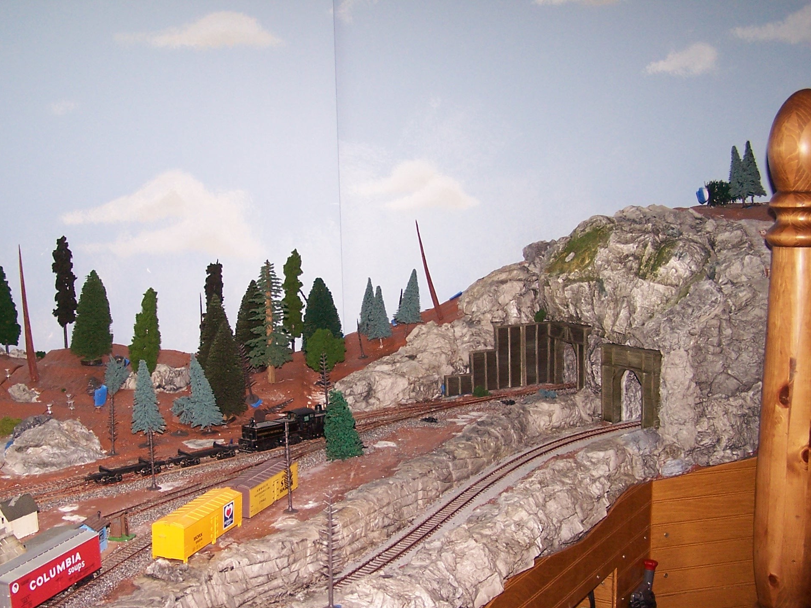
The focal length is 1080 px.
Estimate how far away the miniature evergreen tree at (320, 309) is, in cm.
190.9
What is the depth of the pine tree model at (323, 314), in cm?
190.9
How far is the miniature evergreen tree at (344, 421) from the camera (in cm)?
159.1
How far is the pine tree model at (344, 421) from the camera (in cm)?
159.1
